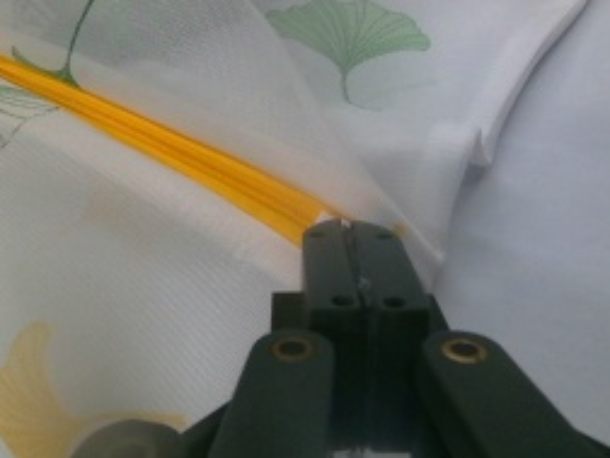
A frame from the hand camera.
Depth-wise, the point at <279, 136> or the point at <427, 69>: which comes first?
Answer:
point at <279, 136>
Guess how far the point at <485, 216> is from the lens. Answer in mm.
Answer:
142
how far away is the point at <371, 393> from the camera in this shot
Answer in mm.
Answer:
80
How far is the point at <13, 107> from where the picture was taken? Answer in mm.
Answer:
185
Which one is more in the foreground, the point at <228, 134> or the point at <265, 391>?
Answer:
point at <265, 391>
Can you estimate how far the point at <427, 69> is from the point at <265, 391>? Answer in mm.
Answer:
142
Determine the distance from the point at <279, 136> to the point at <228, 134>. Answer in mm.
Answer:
18
